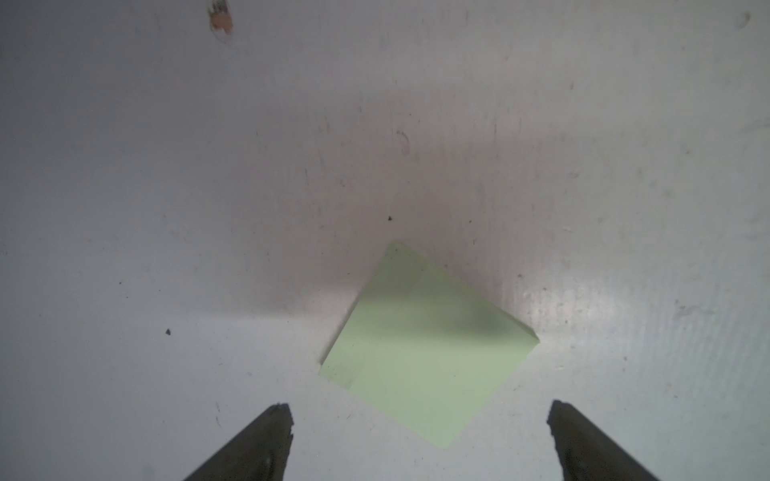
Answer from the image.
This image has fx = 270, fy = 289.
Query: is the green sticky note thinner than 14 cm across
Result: Yes.
